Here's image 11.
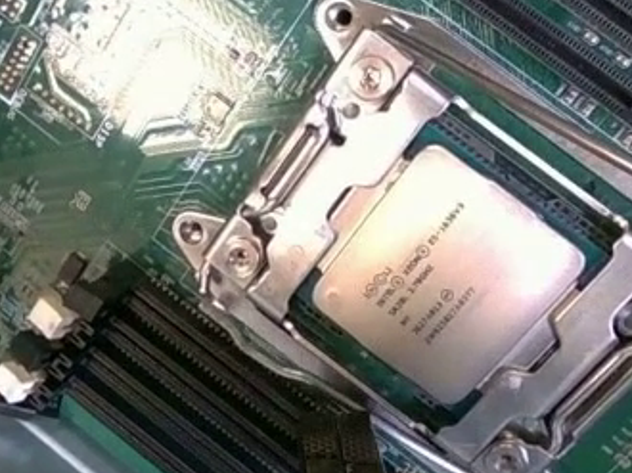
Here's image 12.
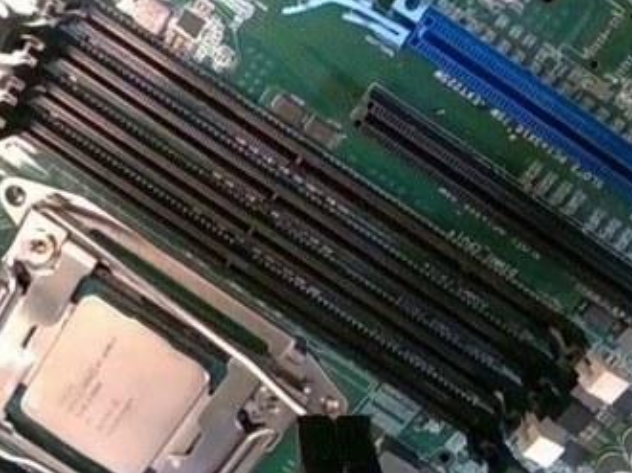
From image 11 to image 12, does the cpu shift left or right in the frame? left
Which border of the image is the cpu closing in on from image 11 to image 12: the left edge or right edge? left edge
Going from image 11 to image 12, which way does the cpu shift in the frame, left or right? left
